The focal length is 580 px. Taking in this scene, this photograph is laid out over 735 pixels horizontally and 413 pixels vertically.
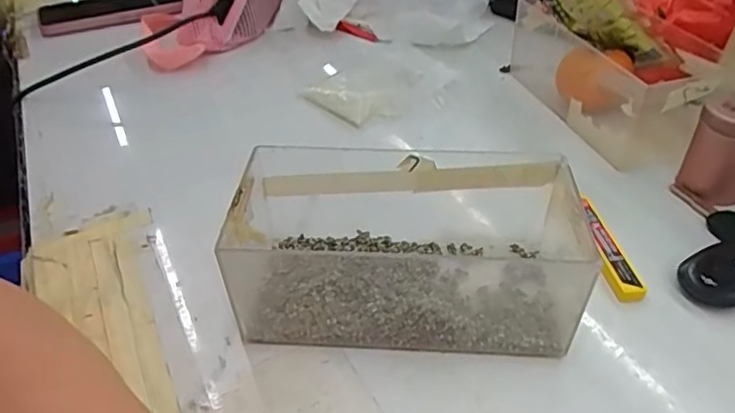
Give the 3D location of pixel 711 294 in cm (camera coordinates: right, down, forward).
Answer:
(19.8, 5.1, 33.3)

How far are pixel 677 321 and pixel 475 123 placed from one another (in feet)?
0.791

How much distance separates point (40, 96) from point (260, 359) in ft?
1.229

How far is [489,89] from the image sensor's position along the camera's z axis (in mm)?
536

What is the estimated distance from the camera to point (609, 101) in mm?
433

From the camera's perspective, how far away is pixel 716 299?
0.332 metres

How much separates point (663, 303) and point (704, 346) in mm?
30

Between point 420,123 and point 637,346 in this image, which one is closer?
point 637,346

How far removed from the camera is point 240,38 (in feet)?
2.022

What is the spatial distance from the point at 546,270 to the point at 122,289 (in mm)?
252

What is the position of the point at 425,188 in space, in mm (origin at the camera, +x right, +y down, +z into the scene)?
(35, -11, 347)

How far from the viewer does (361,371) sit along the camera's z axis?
30.1 centimetres

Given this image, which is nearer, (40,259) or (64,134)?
(40,259)

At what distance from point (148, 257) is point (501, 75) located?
36.1 centimetres

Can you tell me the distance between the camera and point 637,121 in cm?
40.4

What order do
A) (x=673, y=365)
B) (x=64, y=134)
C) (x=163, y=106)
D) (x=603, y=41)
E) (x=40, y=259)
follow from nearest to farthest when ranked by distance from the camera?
1. (x=673, y=365)
2. (x=40, y=259)
3. (x=603, y=41)
4. (x=64, y=134)
5. (x=163, y=106)

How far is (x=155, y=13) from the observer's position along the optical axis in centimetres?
62.2

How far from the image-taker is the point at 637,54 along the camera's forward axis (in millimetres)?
475

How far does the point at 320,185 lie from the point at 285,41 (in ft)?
1.134

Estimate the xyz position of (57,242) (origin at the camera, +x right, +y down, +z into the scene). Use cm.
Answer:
(-20.1, 2.4, 37.6)

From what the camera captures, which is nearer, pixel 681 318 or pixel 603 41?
pixel 681 318

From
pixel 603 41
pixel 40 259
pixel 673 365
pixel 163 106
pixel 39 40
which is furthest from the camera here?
pixel 39 40

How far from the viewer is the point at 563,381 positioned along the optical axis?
0.292m
